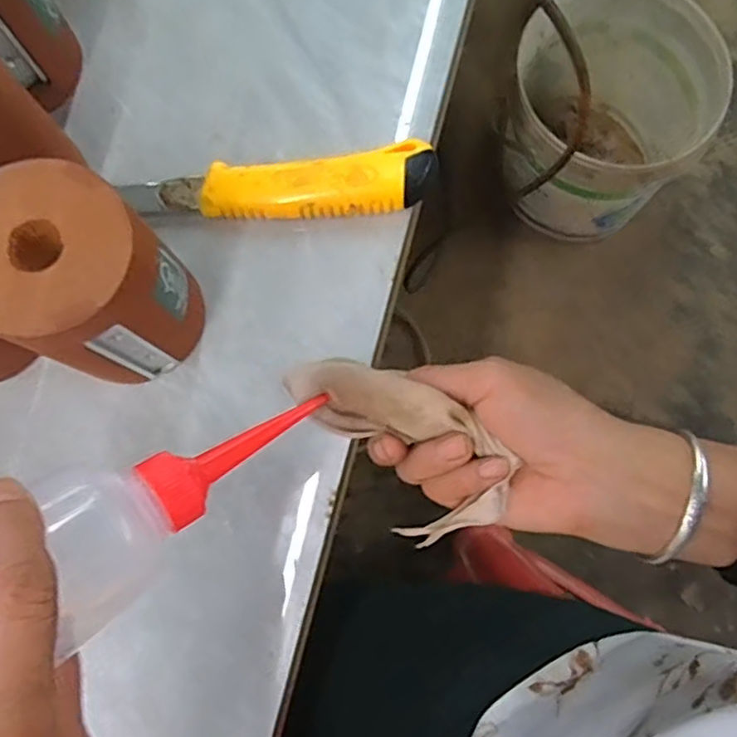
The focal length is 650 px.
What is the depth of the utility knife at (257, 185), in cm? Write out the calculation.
Edges: (124, 201), (435, 164)
Real size parallel to the image plane ≈ 18.1 cm
Size in the image = √((435 - 124)² + (201 - 164)²) = 313 px
Depth = focal length × real size / size in the image = 650 × 18.1 / 313 = 37.6 cm
